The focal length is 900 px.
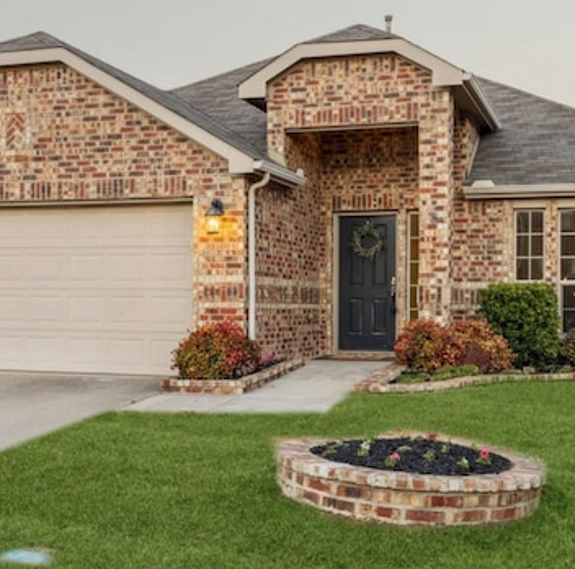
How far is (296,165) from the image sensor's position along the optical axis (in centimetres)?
1382

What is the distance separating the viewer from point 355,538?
17.3ft

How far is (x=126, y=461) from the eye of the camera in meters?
7.15

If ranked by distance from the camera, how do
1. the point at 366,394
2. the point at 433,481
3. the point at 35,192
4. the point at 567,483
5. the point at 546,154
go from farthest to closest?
the point at 546,154 > the point at 35,192 > the point at 366,394 > the point at 567,483 > the point at 433,481

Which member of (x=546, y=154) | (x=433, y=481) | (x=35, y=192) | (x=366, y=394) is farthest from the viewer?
(x=546, y=154)

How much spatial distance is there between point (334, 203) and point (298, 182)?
179cm

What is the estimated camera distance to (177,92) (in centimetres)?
1791

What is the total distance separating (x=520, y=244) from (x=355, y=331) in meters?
3.04

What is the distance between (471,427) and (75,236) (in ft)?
21.6

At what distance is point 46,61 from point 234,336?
4669mm

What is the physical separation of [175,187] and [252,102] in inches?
118

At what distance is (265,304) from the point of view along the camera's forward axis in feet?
40.3

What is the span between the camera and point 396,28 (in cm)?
1638

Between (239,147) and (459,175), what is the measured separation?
14.1ft

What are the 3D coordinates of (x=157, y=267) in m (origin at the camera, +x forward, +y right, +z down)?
(12.27, -1.78, -0.24)

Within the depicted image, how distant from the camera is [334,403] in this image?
32.1 feet

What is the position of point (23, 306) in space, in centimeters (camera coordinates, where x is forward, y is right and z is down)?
(1273, -375, 31)

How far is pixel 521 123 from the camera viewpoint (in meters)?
16.2

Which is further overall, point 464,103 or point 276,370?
point 464,103

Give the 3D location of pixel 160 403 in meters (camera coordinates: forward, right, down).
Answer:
(9.96, -1.40, 1.31)

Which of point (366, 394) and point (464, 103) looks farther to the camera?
point (464, 103)

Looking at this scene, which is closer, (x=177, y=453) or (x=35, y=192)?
(x=177, y=453)

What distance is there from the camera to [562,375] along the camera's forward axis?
39.0 ft
